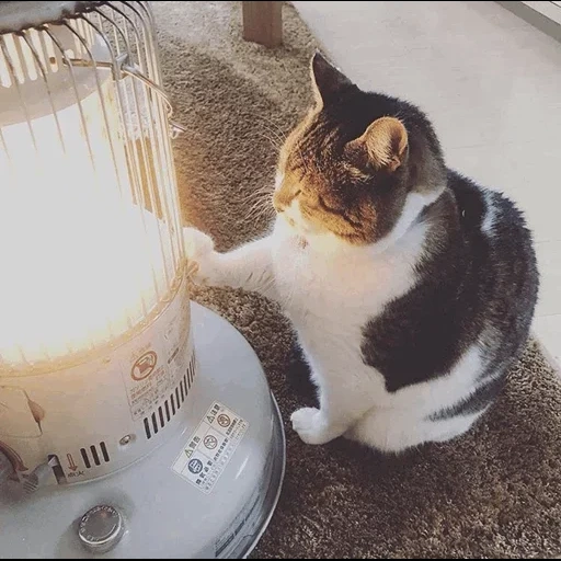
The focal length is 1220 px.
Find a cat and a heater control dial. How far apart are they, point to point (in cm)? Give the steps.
Cat: at (385, 273), depth ≈ 111.5 cm
Heater control dial: at (101, 528), depth ≈ 101.7 cm
Gap across the image ≈ 32.5 cm
Depth gap = 111.5 - 101.7 = 9.8 cm
Straight-line distance = √(gap across the image² + depth gap²) = √(32.5² + 9.8²) = 33.9 cm
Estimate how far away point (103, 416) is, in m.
1.089
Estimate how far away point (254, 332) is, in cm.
136.4
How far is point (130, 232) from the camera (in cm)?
106.6
